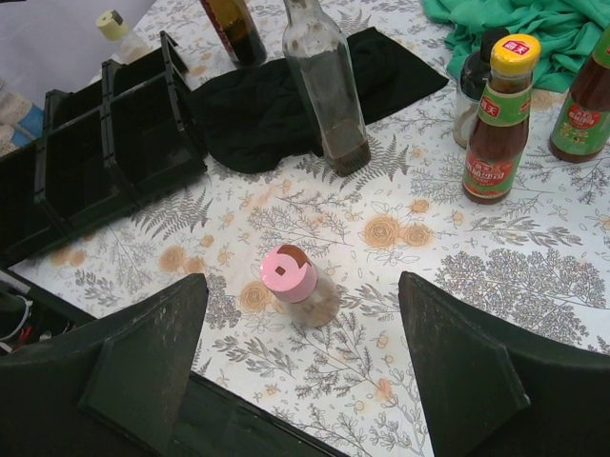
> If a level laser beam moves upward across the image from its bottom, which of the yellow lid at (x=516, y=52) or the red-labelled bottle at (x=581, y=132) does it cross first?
the red-labelled bottle
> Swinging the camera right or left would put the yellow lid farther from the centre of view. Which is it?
left
